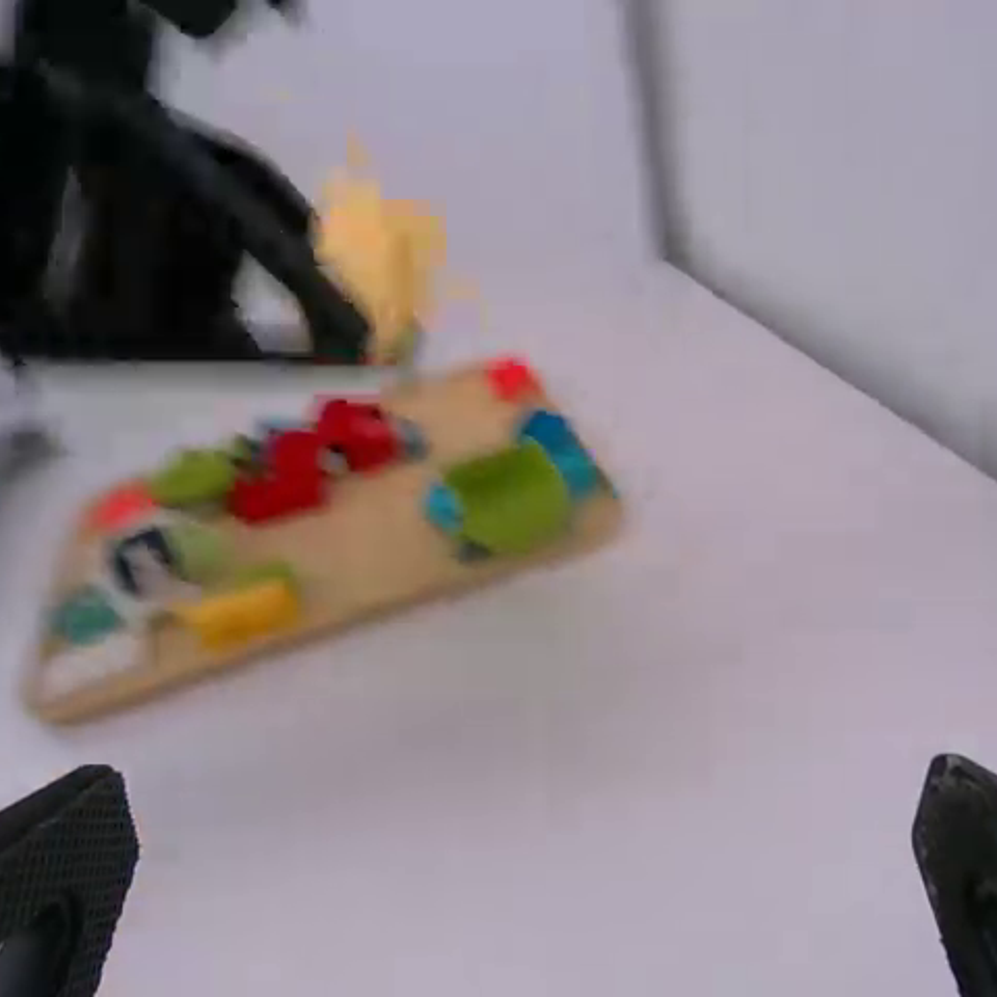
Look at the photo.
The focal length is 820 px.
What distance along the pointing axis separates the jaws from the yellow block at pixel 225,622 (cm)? Around 32.5 centimetres.
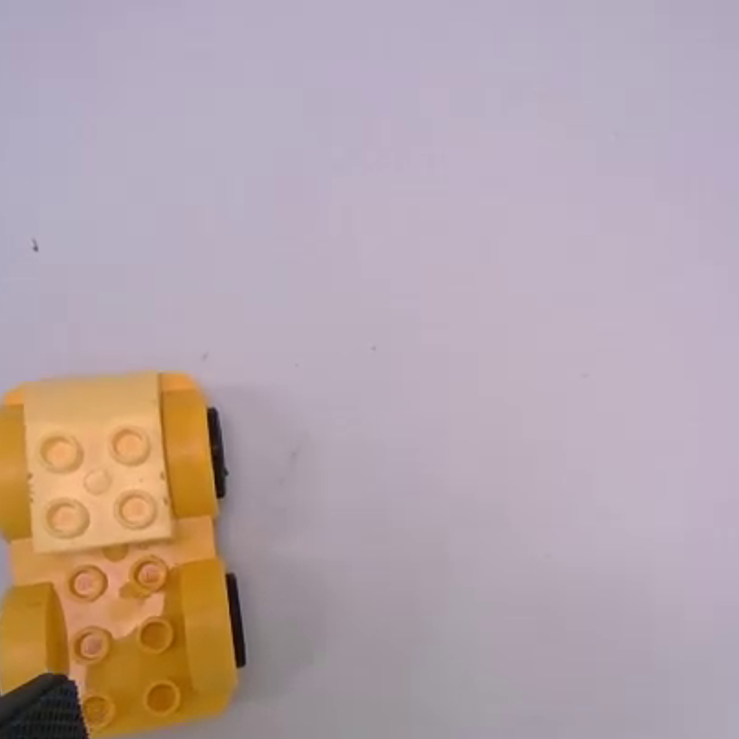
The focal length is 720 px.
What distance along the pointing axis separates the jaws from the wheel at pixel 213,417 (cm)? Around 11.9 centimetres.
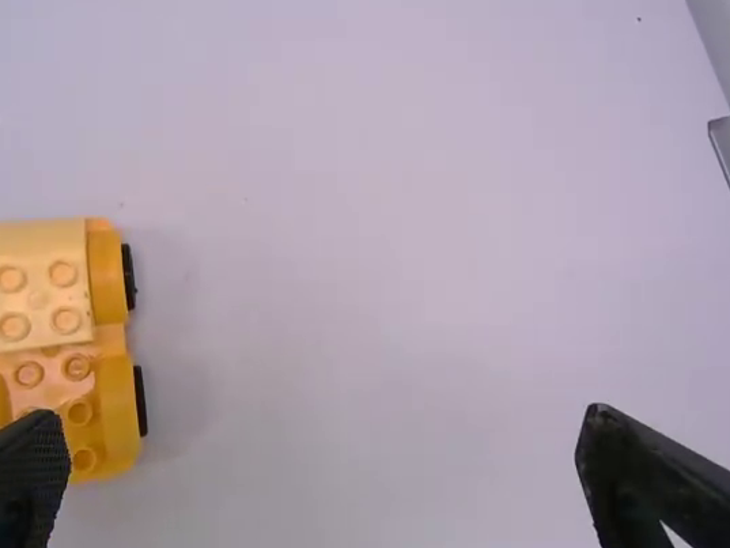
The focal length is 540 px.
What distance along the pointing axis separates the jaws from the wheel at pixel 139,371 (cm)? Around 9.2 centimetres.
